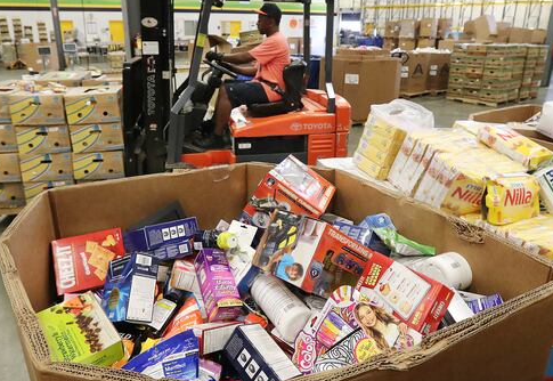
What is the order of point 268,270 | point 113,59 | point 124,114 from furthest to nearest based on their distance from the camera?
point 113,59, point 124,114, point 268,270

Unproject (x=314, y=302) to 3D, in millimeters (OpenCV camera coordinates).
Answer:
(121, 361, 1504)

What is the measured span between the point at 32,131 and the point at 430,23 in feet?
46.9

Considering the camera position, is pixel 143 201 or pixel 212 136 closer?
pixel 143 201

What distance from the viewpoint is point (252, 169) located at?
2.11 metres

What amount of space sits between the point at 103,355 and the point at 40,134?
11.3ft

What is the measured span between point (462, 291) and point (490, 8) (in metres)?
19.7

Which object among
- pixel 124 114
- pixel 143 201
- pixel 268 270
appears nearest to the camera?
pixel 268 270

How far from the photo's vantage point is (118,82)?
5.48 metres

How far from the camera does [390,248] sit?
5.47 feet

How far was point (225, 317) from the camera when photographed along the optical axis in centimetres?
146

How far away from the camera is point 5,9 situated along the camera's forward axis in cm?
1798

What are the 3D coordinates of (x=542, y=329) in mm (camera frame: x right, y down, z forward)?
(631, 329, 1106)

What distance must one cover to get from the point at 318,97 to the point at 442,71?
7.28 metres

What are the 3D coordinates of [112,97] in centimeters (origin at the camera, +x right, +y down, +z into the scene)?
(-146, -82, 423)

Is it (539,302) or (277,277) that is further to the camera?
(277,277)

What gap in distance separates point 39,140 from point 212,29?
16635mm

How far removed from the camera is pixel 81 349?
1.23 m

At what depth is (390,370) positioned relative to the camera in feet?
2.73

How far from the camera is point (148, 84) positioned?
13.6 ft

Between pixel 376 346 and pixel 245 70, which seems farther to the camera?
pixel 245 70

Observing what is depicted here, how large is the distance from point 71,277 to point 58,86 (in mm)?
3472

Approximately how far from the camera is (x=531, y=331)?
108cm
